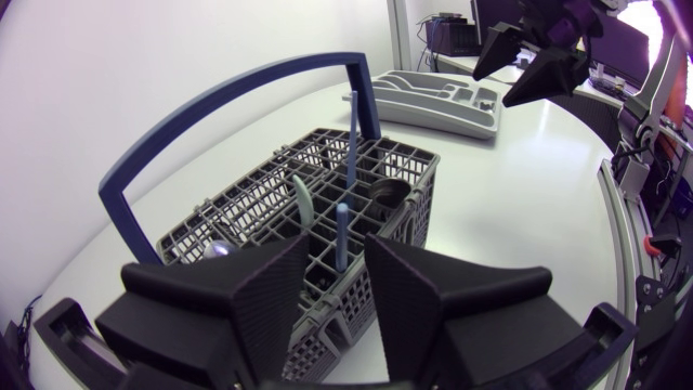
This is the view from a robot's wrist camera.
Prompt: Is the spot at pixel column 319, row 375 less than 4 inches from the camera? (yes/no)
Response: No

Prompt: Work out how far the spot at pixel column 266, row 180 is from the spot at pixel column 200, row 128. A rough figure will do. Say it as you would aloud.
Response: Nineteen inches

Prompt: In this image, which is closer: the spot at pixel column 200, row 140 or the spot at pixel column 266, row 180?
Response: The spot at pixel column 266, row 180

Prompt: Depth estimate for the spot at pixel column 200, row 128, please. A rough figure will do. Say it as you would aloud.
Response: Twenty-three inches

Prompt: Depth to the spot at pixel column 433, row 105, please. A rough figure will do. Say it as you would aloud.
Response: Twenty inches

